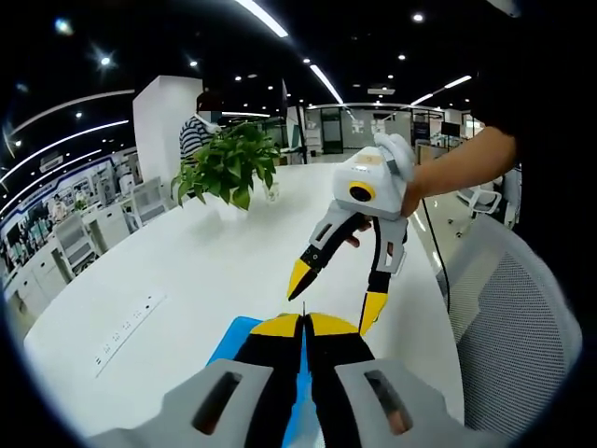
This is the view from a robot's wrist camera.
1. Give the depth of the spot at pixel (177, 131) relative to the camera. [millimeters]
2484 mm.
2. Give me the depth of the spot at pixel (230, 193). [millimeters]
600 mm.
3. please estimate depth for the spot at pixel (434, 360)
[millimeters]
180 mm.
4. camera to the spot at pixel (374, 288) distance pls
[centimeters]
18.4 cm.
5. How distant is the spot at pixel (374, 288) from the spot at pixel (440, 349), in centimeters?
17.7 cm.
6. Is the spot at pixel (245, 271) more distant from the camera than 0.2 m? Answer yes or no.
Yes.
